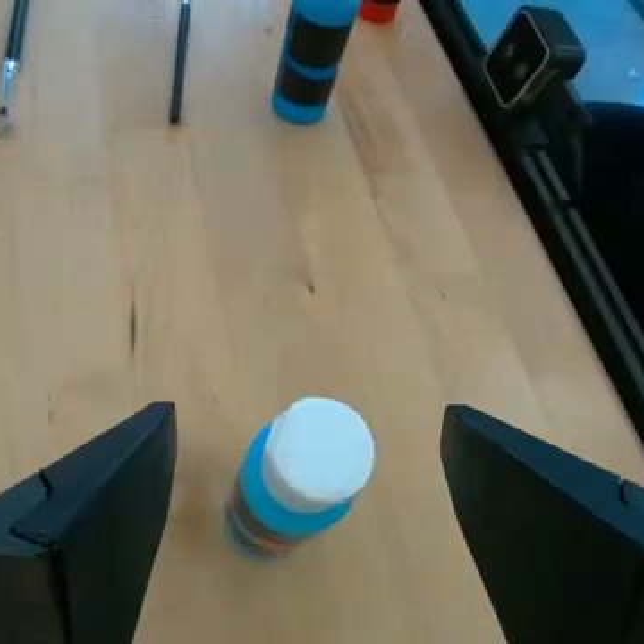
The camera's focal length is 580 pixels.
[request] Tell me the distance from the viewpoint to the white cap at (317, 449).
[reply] 146 millimeters
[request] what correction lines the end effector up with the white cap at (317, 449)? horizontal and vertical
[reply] right by 6 millimeters, down by 23 millimeters
